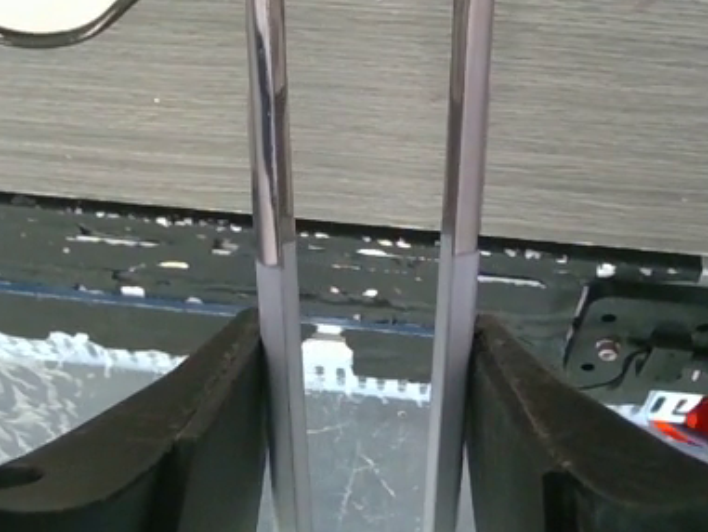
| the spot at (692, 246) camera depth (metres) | 0.31 |
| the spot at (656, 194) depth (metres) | 0.29 |
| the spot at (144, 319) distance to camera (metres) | 0.40 |
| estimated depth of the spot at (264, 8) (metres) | 0.11 |
